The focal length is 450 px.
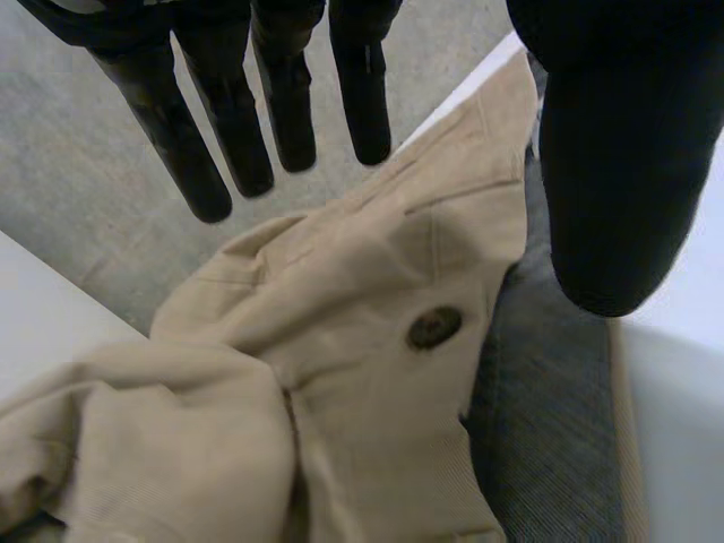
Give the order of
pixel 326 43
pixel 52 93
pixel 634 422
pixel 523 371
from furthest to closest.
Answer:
pixel 326 43, pixel 52 93, pixel 523 371, pixel 634 422

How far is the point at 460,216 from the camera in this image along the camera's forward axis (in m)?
0.179

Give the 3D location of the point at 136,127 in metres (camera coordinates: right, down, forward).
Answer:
(-0.216, -0.141, 0.419)

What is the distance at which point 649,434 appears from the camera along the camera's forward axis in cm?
9.3

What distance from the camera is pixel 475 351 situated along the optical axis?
13.0cm

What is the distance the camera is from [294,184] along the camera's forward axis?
0.474 metres

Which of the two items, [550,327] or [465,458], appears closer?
[465,458]

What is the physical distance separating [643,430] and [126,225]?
453mm

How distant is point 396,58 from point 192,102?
8.65 inches

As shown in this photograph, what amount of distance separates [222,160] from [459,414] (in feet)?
1.322

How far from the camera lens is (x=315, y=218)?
0.367 metres

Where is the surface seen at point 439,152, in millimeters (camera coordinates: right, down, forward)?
(47, -76, 275)

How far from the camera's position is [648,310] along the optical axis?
0.114 meters

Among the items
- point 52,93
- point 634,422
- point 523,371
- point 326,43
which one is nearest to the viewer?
point 634,422

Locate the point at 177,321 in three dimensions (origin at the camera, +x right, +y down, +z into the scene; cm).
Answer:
(-16.0, 4.0, 38.0)

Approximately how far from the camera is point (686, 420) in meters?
0.090

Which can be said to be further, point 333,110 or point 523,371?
point 333,110

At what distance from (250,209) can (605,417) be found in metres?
0.418

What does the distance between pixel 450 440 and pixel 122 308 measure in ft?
1.400

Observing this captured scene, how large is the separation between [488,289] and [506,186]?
49 mm

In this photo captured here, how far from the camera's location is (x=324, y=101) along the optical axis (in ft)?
1.533

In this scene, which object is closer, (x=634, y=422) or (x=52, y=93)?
(x=634, y=422)

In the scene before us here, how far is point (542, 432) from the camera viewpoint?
10.4cm
